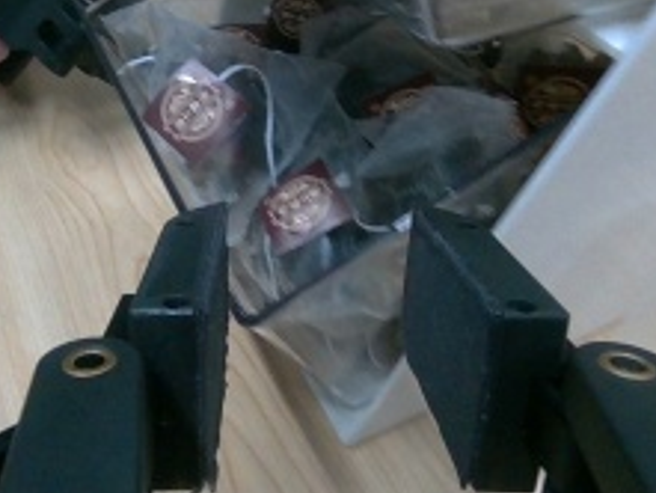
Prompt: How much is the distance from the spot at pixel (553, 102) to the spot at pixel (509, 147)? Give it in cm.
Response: 1.7 cm

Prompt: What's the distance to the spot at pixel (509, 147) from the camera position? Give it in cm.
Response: 14.3 cm

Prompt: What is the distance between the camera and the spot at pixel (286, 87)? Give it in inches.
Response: 6.6 in

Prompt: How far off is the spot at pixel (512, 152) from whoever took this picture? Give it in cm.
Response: 13.9 cm

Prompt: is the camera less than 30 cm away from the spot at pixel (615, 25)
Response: yes

